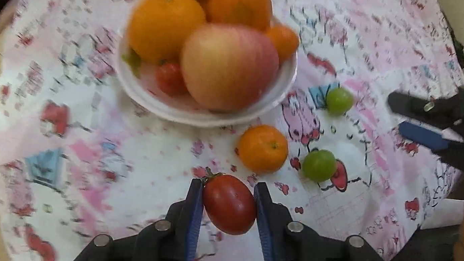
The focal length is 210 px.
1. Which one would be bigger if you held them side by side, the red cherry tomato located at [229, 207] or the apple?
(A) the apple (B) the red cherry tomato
A
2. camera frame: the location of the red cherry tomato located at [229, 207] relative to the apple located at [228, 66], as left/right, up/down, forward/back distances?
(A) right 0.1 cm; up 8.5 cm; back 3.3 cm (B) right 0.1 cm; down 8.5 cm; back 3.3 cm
B
